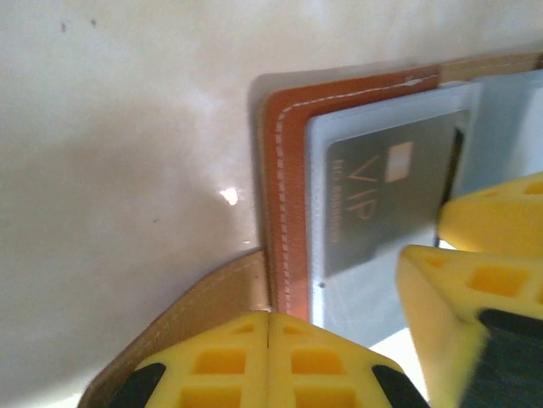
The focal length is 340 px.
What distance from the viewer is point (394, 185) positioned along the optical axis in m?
0.10

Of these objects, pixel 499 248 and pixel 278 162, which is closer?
pixel 278 162

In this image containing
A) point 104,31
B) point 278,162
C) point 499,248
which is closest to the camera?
point 104,31

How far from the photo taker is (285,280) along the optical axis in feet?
0.31

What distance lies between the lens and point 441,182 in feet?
0.36

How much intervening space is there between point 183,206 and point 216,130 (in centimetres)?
1.9

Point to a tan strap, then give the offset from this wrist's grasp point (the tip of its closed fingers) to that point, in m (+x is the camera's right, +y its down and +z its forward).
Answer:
[196, 315], offset (-0.019, -0.006, -0.007)

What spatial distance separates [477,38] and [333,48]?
2.16 inches

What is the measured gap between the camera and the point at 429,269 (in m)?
0.08

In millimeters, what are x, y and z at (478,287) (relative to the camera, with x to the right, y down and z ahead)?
(49, 18, 75)

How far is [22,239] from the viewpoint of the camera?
0.06 meters

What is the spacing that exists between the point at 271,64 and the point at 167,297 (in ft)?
0.20

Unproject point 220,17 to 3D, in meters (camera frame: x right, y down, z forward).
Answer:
(-0.009, -0.037, 0.065)

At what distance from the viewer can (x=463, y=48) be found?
0.328ft

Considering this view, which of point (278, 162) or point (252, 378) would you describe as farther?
point (278, 162)

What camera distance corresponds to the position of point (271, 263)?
9.2 centimetres

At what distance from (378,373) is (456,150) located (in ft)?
0.27

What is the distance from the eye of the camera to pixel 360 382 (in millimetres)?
58
